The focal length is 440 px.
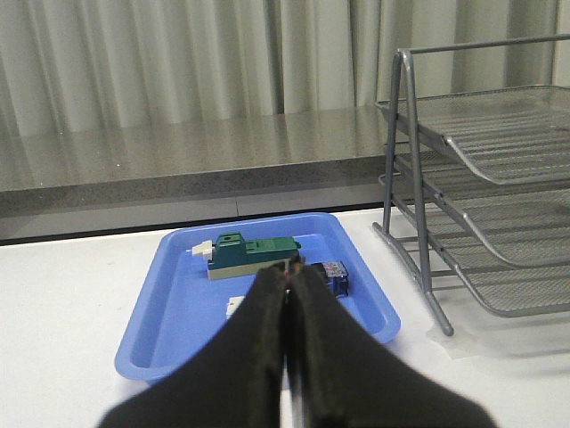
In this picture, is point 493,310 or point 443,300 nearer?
point 493,310

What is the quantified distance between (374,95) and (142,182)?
0.819 metres

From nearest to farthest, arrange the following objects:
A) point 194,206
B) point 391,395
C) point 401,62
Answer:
1. point 391,395
2. point 401,62
3. point 194,206

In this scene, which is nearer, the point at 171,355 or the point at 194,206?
the point at 171,355

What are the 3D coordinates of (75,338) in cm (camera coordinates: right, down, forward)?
(-23.0, 15.8, 48.2)

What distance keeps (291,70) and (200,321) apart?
3.120ft

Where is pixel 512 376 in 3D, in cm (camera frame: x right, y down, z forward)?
(19.1, 15.4, 37.2)

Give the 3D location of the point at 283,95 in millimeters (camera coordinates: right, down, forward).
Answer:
(-6, -296, 1316)

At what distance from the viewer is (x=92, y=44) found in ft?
4.153

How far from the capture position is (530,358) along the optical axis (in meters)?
0.390

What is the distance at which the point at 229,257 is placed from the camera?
0.562m

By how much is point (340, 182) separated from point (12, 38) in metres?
1.042

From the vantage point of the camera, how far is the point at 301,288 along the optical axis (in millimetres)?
103

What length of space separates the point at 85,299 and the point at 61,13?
0.977 m

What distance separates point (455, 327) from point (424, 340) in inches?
1.55

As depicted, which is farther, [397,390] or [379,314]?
[379,314]

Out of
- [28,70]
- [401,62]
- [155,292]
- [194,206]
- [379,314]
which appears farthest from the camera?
[28,70]

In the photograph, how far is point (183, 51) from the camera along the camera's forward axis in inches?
49.89

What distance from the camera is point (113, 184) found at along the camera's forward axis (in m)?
0.726

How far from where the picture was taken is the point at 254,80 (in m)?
1.294

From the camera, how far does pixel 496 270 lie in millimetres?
510

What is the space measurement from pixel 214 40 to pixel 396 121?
2.765 feet

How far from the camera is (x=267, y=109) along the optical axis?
1.303 meters
